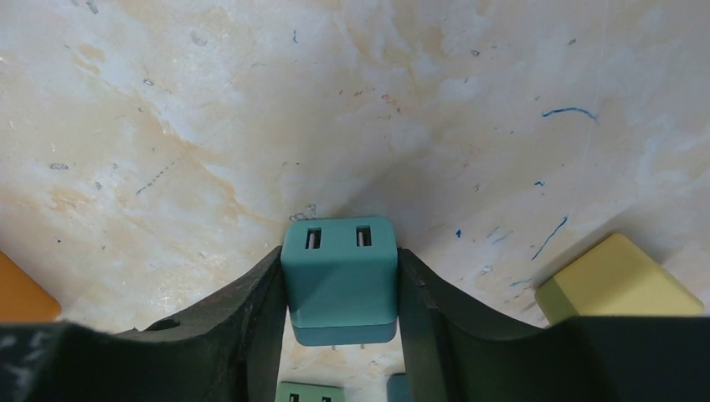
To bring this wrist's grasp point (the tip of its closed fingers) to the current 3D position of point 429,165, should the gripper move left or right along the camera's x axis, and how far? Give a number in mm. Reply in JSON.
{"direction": "right", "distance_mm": 30}

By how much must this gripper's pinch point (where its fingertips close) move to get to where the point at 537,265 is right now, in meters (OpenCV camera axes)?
(0.084, 0.006, 0.009)

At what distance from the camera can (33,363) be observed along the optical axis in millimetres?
31

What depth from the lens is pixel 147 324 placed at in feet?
0.569

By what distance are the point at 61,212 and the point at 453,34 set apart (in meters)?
0.152

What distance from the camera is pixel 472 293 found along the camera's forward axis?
0.167m

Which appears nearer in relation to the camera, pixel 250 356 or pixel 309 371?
pixel 250 356

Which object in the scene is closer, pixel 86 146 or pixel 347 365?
pixel 86 146

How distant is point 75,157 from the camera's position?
12.3cm

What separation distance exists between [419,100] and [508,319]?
70 mm

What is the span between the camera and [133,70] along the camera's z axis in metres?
0.108

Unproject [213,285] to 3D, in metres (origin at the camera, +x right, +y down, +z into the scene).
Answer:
(-0.062, 0.036, 0.159)

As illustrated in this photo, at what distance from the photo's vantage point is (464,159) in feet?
0.418

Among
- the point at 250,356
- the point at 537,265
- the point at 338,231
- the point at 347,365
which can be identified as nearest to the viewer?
the point at 250,356

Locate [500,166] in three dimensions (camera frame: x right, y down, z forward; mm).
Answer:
(52, -13, 129)

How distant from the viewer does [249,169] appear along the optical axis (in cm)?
12.8

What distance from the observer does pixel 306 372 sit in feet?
0.653

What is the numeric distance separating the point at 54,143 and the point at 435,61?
5.03 inches

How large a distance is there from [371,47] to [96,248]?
134 mm

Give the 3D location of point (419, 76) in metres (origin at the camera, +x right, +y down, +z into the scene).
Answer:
(0.020, -0.039, 0.111)

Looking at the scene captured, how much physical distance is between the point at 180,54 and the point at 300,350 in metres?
0.147

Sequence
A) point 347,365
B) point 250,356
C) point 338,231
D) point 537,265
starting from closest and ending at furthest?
1. point 250,356
2. point 338,231
3. point 537,265
4. point 347,365

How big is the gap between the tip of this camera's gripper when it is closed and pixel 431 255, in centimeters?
3.6

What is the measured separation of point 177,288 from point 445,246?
4.65 inches

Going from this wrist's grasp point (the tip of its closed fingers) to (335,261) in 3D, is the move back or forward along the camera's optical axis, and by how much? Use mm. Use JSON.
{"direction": "back", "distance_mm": 27}

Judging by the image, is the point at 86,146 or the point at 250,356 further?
the point at 86,146

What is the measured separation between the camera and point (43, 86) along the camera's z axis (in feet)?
0.360
